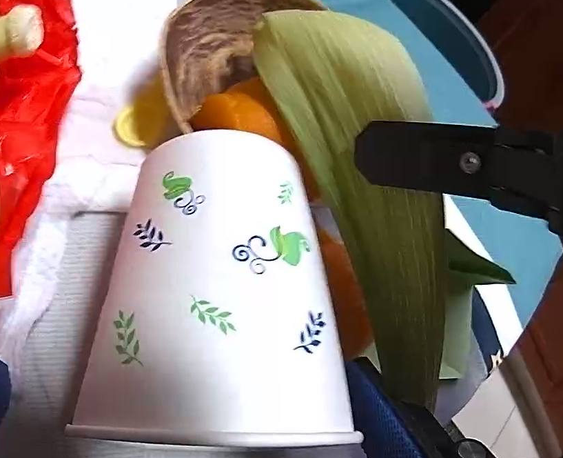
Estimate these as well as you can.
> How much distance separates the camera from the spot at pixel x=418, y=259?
The spot at pixel x=418, y=259 sits 11.4 centimeters from the camera.
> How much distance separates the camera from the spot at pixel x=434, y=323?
The spot at pixel x=434, y=323 sits 11.5 centimeters from the camera.
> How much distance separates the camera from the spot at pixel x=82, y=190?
The spot at pixel x=82, y=190 sits 14.1 centimeters from the camera.
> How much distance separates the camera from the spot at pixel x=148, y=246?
The spot at pixel x=148, y=246 sits 9.7 centimeters from the camera.
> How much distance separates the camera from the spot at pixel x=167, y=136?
The spot at pixel x=167, y=136 sits 16.3 centimeters from the camera.
